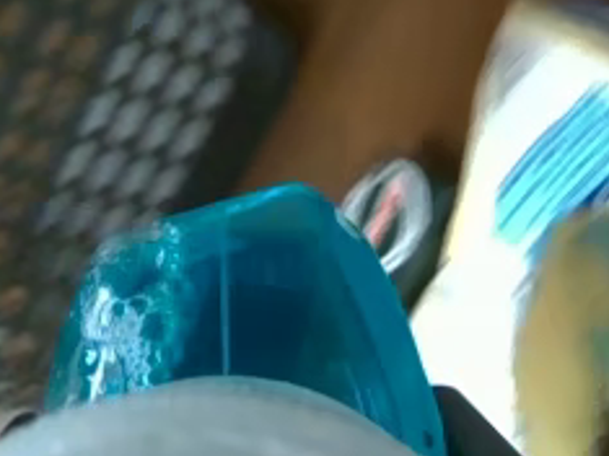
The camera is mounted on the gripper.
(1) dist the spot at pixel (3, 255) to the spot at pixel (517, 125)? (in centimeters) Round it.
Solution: Around 35 cm.
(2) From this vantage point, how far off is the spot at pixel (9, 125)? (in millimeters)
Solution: Around 472 mm.
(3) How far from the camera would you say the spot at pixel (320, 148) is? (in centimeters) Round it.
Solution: Around 51 cm.
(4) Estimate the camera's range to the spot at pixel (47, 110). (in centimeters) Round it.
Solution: Around 48 cm.
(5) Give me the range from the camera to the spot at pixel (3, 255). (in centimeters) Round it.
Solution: Around 52 cm.
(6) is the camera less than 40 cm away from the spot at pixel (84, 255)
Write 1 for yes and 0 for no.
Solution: 0
